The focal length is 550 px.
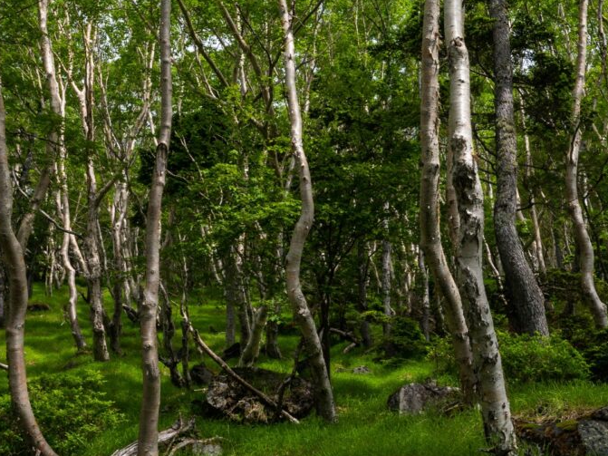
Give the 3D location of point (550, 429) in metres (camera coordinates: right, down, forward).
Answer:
(2.31, 1.89, 4.87)

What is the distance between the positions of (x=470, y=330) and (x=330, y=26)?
15844 millimetres

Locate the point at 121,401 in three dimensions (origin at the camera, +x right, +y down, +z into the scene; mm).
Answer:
(-3866, 3745, 12377)

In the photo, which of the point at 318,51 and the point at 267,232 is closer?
the point at 267,232

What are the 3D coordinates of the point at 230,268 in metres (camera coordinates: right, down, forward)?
(-1.52, 0.88, 11.99)

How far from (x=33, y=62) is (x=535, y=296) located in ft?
46.3

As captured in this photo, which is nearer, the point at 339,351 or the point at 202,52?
the point at 202,52

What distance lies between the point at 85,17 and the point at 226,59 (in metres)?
4.10

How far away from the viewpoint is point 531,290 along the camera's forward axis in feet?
29.9

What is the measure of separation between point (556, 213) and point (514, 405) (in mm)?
11576

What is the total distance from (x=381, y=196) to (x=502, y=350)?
3395 millimetres

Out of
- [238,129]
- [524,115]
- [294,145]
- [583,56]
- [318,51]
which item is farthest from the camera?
[318,51]

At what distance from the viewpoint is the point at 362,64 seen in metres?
11.7

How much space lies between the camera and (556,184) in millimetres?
13734

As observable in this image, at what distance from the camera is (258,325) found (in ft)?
34.8

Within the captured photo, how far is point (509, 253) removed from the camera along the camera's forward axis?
9172 millimetres

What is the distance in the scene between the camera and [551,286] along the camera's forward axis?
1279 centimetres

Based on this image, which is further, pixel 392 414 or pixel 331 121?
pixel 331 121

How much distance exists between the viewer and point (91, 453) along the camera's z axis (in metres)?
8.81

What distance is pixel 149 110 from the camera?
789 inches

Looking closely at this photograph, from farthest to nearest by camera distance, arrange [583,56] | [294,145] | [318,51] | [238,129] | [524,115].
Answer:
[318,51], [524,115], [238,129], [583,56], [294,145]

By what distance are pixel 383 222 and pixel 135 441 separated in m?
5.61

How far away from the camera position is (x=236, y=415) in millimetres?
9141
